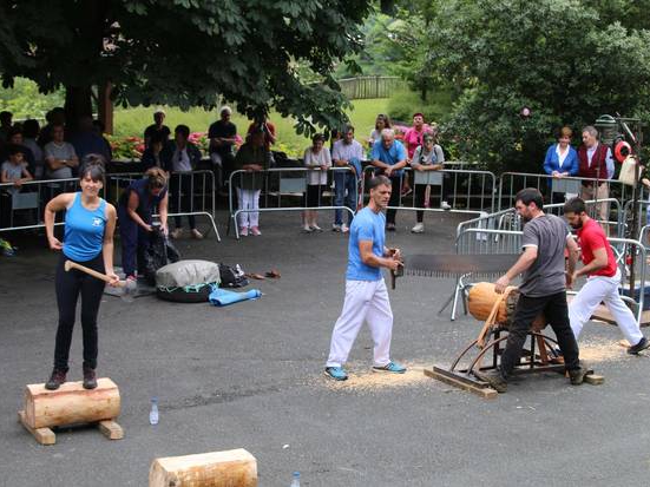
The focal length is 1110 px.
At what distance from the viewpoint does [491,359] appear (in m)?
11.4

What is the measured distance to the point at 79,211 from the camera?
9057 mm

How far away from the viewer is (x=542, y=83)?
67.0 feet

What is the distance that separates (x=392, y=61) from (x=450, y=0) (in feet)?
48.1

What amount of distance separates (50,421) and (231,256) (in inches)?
335

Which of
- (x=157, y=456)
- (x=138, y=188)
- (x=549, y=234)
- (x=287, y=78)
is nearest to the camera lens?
(x=157, y=456)

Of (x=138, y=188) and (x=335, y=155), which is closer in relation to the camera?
(x=138, y=188)

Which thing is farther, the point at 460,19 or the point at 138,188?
the point at 460,19

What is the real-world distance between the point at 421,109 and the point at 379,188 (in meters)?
19.3

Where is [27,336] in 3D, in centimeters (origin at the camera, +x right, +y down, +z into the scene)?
(-319, 100, 1183)

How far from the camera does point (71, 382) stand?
927 cm

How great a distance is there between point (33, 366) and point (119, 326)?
1900mm

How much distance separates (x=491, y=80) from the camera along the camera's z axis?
20.8m

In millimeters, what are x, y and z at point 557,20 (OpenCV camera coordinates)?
(4130, -3964, 19821)

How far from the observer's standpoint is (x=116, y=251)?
17039 millimetres

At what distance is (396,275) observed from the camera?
10.5m

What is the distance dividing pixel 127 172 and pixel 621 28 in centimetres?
905

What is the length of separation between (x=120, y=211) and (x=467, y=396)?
19.2 feet

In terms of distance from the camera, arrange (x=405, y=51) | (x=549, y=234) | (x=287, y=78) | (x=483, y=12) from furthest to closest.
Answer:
1. (x=405, y=51)
2. (x=483, y=12)
3. (x=287, y=78)
4. (x=549, y=234)

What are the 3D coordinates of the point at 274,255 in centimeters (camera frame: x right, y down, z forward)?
(-78, 18, 1714)

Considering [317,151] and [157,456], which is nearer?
[157,456]

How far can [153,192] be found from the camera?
13.9m

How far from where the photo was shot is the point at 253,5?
15137 millimetres
